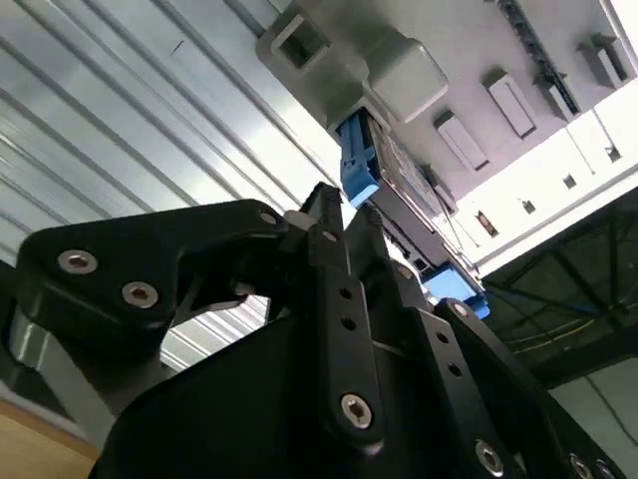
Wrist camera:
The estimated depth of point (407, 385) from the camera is 8.3 centimeters.
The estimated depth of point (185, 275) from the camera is 9.1 centimeters.
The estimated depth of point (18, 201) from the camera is 39.6 centimeters.
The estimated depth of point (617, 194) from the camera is 36.1 centimeters.
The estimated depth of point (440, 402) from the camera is 7.5 centimeters.
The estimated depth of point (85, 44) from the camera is 31.5 centimeters.
